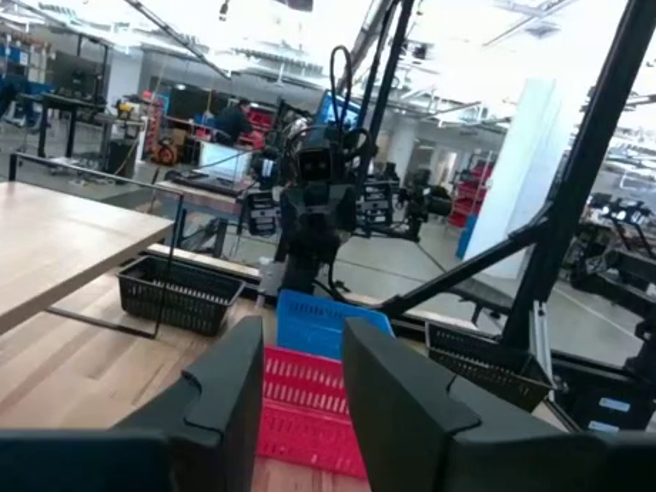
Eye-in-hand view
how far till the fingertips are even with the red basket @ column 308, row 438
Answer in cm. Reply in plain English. That'd be 22.0 cm.
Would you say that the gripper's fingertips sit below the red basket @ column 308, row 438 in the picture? No.
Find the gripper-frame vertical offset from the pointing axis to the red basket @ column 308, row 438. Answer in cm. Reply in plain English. Just 22.2 cm down.
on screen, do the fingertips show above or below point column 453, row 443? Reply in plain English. In the picture, the fingertips are above point column 453, row 443.
